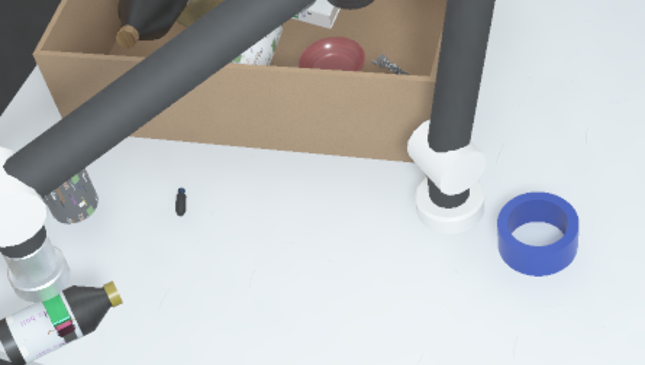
Is distance camera to the bowl @ column 334, row 55 smaller than 400 cm?
(A) Yes
(B) No
(A)
Not the pixel distance, the real one: how far is pixel column 70, row 190 from the bowl @ column 334, row 55?
(A) 48 cm
(B) 31 cm
(C) 73 cm
(A)
Find the real distance, not the image one, between pixel column 89, row 131 and pixel column 602, row 161.
(A) 78 cm
(B) 49 cm
(A)
I want to know how far pixel column 341, row 64 is from the camera.
(A) 397 cm
(B) 267 cm
(C) 121 cm
(D) 180 cm
(D)
the depth at pixel column 28, row 194?
(A) 113 cm
(B) 200 cm
(C) 356 cm
(A)
What's the camera's distance to pixel column 70, row 190?
(A) 324 cm
(B) 458 cm
(C) 229 cm
(D) 162 cm
(D)
